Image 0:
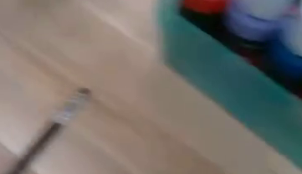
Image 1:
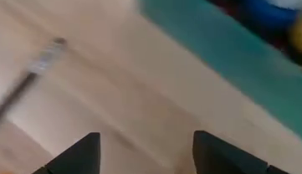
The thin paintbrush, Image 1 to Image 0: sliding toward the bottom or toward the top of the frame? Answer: toward the bottom
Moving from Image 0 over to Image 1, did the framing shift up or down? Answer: down
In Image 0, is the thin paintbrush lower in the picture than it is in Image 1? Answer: yes
